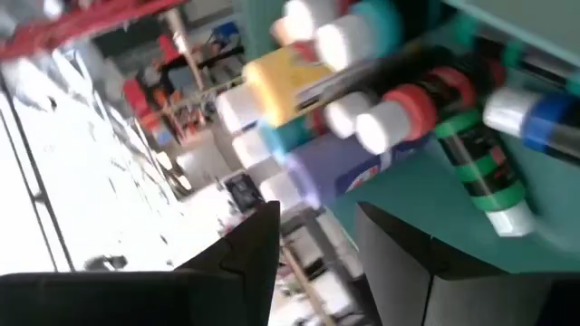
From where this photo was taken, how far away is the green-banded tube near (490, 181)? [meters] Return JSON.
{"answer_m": 0.20}
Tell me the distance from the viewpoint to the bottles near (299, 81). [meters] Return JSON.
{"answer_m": 0.19}
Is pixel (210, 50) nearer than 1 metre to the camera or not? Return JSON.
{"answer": false}
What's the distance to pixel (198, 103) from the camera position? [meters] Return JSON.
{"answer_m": 2.84}
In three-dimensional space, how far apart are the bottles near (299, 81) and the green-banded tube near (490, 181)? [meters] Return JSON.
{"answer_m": 0.15}
